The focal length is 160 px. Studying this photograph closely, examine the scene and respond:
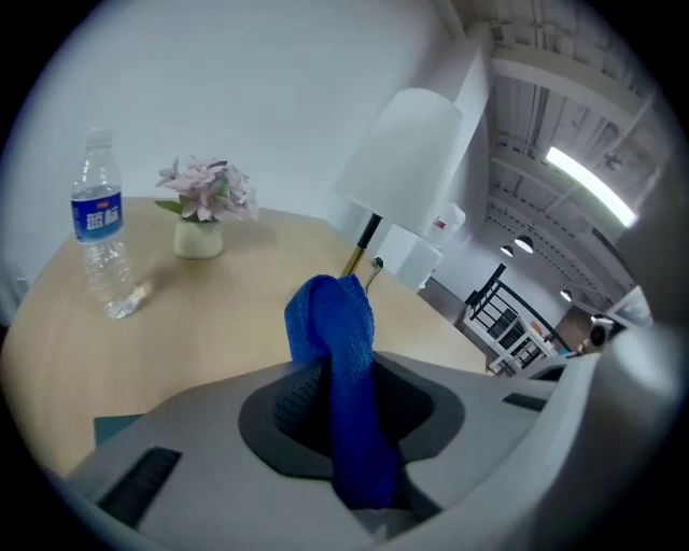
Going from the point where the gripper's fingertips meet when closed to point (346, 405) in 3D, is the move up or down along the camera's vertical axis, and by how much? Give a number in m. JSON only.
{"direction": "down", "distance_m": 0.030}

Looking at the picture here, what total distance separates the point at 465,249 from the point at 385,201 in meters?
5.022

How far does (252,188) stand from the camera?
290mm

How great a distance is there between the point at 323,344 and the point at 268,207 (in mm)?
767

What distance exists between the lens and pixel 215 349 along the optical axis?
0.167 metres

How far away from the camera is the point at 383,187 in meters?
0.166

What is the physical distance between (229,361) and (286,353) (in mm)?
78

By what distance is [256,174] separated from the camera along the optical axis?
1.849ft

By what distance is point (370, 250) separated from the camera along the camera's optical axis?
1099 mm

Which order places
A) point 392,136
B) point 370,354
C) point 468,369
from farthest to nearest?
point 468,369
point 392,136
point 370,354

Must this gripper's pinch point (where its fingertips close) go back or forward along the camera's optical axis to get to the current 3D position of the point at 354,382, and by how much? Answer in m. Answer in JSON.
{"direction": "back", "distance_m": 0.020}

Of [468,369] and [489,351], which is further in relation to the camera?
[489,351]

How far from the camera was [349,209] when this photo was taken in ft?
3.362

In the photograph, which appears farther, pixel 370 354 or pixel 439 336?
pixel 439 336

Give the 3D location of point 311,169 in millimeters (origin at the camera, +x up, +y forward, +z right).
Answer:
(506, 703, -163)

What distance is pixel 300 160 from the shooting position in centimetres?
64.3

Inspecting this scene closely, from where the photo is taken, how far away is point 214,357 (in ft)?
0.517

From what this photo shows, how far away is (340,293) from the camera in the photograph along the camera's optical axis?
0.344 feet

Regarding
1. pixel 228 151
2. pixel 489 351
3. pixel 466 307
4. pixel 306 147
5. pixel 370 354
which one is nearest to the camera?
pixel 370 354

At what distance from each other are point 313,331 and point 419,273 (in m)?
1.624

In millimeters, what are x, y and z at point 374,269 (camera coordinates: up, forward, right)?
(14, 606, 109)

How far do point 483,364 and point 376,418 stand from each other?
0.529 m

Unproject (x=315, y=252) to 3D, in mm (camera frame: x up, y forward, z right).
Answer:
(68, 519, -95)

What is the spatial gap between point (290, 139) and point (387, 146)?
633mm

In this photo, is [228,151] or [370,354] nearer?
[370,354]

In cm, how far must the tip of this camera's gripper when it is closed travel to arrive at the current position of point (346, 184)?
18.2

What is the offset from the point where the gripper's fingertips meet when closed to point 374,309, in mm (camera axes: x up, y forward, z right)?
(-37, 284, 64)
